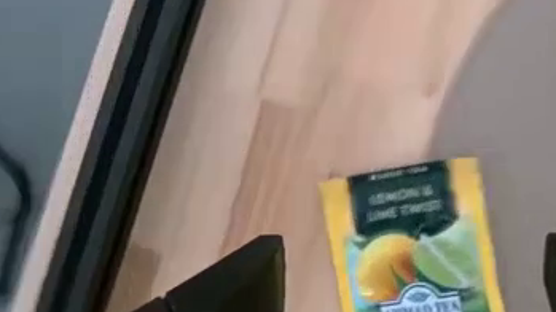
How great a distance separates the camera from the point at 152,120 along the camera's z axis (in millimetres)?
228

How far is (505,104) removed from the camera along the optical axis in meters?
0.20

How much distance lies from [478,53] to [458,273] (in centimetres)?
9.1

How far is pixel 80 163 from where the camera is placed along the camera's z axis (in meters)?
0.22

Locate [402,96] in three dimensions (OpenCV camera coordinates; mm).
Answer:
(52, -25, 213)

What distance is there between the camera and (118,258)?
233 mm

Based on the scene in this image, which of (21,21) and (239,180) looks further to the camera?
(21,21)

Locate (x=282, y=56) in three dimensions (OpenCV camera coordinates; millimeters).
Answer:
(3, -43, 226)

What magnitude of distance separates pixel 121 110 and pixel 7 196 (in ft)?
3.70

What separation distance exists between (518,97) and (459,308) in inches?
3.53

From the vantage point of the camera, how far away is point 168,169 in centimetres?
23.3

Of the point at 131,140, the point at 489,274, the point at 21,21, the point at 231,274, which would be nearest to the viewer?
the point at 231,274

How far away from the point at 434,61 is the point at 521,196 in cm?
6.7

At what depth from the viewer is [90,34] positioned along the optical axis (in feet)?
3.94

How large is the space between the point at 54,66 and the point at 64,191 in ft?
3.55

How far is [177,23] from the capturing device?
22.5cm

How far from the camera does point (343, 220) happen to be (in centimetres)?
21.1

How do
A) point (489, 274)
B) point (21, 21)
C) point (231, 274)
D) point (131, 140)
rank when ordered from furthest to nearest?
point (21, 21) > point (131, 140) > point (489, 274) > point (231, 274)

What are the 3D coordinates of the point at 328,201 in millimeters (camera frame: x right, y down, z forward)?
(22, 19, 212)

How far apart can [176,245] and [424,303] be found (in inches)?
4.22

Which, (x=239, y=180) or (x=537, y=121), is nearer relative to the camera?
(x=537, y=121)

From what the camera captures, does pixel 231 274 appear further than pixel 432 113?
No

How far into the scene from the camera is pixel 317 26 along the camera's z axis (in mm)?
224
